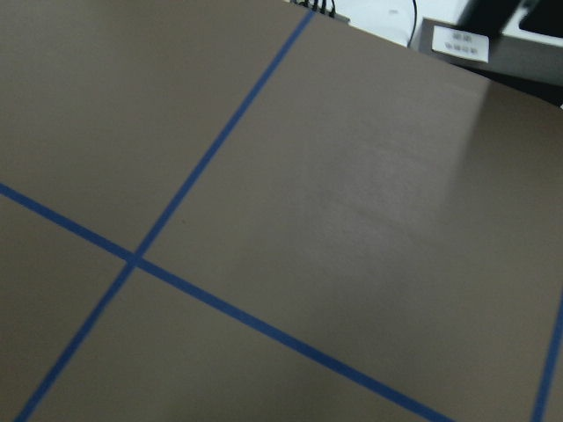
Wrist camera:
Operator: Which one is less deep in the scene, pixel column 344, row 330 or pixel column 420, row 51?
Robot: pixel column 344, row 330
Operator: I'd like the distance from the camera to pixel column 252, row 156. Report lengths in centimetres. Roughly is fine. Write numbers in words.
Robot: forty-five centimetres
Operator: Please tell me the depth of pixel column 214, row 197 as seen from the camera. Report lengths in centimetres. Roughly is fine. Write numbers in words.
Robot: forty-three centimetres
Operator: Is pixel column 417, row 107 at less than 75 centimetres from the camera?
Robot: yes
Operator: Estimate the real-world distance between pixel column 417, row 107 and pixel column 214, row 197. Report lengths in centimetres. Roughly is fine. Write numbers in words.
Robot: twenty-six centimetres
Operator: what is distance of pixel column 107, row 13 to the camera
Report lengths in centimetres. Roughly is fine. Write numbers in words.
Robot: fifty-three centimetres
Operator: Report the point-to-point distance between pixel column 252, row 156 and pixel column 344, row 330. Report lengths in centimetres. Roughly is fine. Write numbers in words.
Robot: twenty-one centimetres
